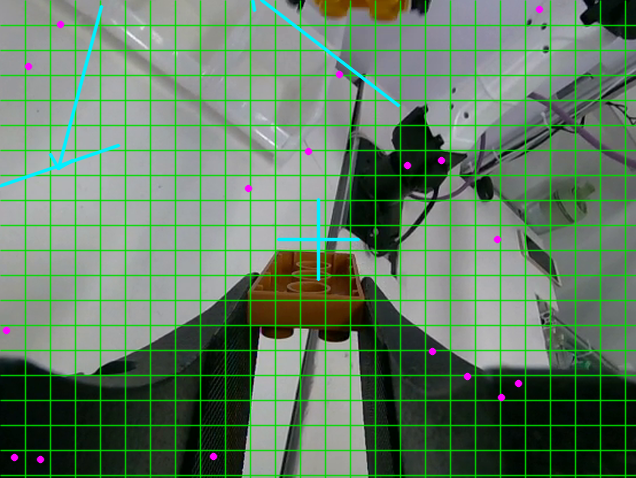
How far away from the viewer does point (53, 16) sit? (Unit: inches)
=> around 16.8 in
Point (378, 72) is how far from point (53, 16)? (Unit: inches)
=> around 21.2 in
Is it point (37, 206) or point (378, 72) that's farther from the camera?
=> point (378, 72)
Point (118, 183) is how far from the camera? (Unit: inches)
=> around 15.5 in
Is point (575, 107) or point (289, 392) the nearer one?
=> point (289, 392)
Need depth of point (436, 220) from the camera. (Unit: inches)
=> around 30.0 in
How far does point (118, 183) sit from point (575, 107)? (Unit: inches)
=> around 30.7 in
